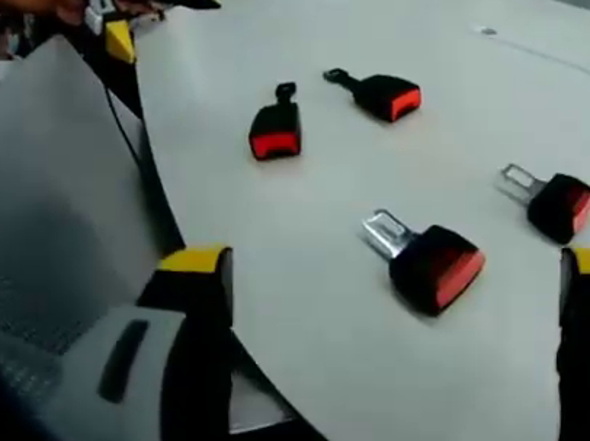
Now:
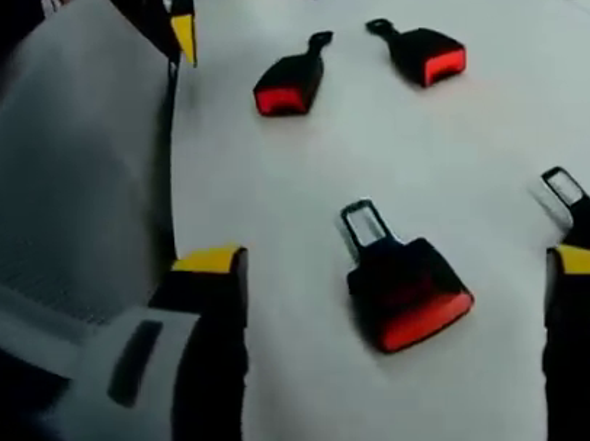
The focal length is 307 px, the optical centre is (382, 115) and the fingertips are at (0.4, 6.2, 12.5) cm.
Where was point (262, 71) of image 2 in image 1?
[249, 121]
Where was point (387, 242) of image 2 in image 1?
[407, 235]
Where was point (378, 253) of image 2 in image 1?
[405, 242]
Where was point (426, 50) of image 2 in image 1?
[387, 92]
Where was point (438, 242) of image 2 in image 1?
[446, 225]
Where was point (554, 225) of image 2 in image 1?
[517, 204]
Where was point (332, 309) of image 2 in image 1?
[377, 295]
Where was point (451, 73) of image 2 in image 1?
[411, 109]
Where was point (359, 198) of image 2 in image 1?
[374, 209]
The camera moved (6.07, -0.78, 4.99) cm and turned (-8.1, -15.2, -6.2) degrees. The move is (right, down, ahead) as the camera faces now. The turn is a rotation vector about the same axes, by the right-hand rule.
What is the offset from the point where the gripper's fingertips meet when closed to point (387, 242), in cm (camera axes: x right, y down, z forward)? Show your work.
Same point in image 1: (407, 235)
Lens distortion: small
Corrected for the turn = (407, 235) rotated by (8.1, 15.2, 6.2) degrees = (478, 198)
Disparity in x = 478 − 387 = 91 px
Pixels from centre = 478 − 382 = 96 px
Depth = (focal length × move right − pixels from centre × move ahead) ÷ disparity = (307 × 6.07 − 96 × 4.99) ÷ 91 = (1863.49 − 479.04) ÷ 91 = 1384.45 ÷ 91 = 15.2 cm
Right of the camera ≈ 0.3 cm
Down from the camera ≈ 6.7 cm
From the fingertips = (right, down, depth) − fingertips = (0.3, 6.7, 15.2) − (0.4, 6.2, 12.5) = (-0.1, 0.5, 2.7) cm
Between the fingers? no
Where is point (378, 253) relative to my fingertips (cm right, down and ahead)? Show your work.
Same point in image 1: (405, 242)
Lens distortion: small
Corrected for the turn = (405, 242) rotated by (8.1, 15.2, 6.2) degrees = (475, 205)
Disparity in x = 475 − 378 = 97 px
Pixels from centre = 475 − 382 = 93 px
Depth = (focal length × move right − pixels from centre × move ahead) ÷ disparity = (307 × 6.07 − 93 × 4.99) ÷ 97 = (1863.49 − 464.07) ÷ 97 = 1399.42 ÷ 97 = 14.4 cm
Right of the camera ≈ -0.2 cm
Down from the camera ≈ 7.0 cm
From the fingertips = (right, down, depth) − fingertips = (-0.2, 7.0, 14.4) − (0.4, 6.2, 12.5) = (-0.6, 0.8, 1.9) cm
Between the fingers? no
